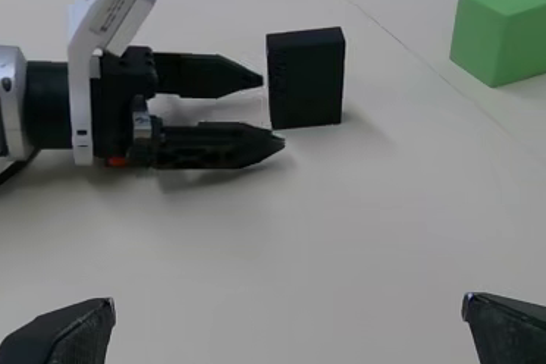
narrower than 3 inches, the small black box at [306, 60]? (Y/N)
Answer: Y
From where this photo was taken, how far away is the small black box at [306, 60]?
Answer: 13.0 inches
